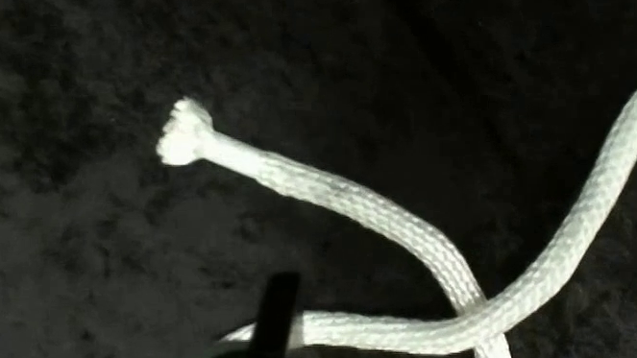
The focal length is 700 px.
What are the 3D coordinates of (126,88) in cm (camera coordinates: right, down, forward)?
(-7.2, -3.4, 27.1)

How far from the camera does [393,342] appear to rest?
0.933 feet

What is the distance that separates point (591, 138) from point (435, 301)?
0.299ft

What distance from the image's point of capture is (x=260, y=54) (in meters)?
0.270

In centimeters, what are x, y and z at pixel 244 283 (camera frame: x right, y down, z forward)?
(-3.0, 4.2, 28.6)

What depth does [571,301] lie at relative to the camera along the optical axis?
0.288 meters

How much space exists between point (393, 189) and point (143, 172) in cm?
9.8

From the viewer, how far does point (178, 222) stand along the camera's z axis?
281 millimetres

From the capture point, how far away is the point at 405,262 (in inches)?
11.21

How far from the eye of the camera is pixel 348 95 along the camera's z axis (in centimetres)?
27.2

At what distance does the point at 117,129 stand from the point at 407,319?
0.452ft

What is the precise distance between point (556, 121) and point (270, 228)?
12.1 centimetres

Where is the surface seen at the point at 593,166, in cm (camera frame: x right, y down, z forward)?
(11.1, -0.5, 27.8)

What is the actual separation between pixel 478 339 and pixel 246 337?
9.4cm

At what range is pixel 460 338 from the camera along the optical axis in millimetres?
283

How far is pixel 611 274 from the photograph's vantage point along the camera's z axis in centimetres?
28.6

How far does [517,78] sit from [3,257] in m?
0.213

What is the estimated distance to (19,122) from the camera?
27.3cm
